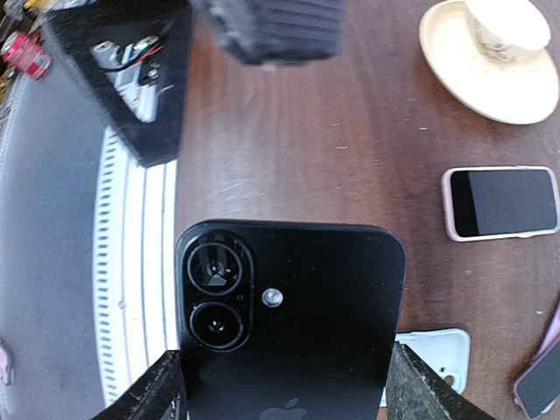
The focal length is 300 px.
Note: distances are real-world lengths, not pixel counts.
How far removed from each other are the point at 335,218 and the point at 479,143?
189mm

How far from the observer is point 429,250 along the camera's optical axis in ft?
0.890

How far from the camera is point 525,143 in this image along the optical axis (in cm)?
26.9

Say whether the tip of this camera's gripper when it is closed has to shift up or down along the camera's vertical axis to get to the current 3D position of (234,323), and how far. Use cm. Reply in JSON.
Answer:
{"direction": "up", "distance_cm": 2.0}

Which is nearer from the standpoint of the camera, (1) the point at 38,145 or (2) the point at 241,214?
(2) the point at 241,214

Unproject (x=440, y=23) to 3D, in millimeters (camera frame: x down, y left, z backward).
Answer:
(-247, -209, -306)

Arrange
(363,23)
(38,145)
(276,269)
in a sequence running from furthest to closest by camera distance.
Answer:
1. (38,145)
2. (363,23)
3. (276,269)

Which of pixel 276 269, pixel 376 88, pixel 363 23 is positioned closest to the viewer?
pixel 276 269

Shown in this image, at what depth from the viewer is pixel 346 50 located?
0.329 meters

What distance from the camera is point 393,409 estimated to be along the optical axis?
83mm

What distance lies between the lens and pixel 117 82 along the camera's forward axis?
0.384m

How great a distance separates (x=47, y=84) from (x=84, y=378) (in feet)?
1.796

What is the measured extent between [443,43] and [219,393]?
417mm

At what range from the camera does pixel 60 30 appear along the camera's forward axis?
7.1 centimetres

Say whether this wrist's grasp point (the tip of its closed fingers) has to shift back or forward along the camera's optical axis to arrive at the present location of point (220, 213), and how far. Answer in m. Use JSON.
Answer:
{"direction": "forward", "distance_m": 0.224}

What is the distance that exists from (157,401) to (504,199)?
33.3 centimetres

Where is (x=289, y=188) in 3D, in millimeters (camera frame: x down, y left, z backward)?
(-20, -5, -308)

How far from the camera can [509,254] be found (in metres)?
0.253

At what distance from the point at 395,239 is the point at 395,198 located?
21.7cm

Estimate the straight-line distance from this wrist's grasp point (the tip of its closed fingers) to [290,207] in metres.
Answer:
0.219

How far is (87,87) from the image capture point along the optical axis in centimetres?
7.8

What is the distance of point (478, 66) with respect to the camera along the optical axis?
29.1 centimetres

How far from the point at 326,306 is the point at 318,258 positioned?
1.5 cm

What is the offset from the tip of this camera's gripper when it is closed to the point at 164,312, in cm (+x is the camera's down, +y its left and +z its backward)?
(6.4, 13.8, -21.3)

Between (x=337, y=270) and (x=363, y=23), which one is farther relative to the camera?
(x=363, y=23)

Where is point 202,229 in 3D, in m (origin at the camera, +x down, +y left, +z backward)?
(0.006, 0.024, -0.084)

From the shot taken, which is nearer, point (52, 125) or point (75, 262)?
point (75, 262)
